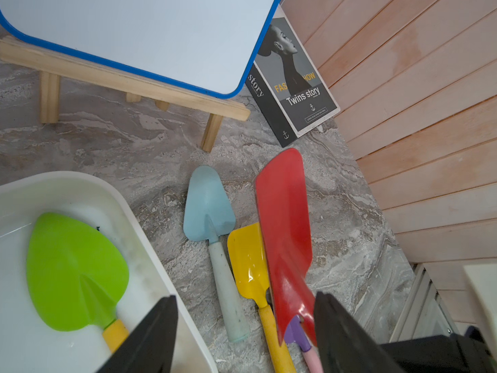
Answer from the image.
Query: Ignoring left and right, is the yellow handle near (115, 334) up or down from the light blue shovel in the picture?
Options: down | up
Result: down
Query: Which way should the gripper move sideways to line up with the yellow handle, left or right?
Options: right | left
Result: left
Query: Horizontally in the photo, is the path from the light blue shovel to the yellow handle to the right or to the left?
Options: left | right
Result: left
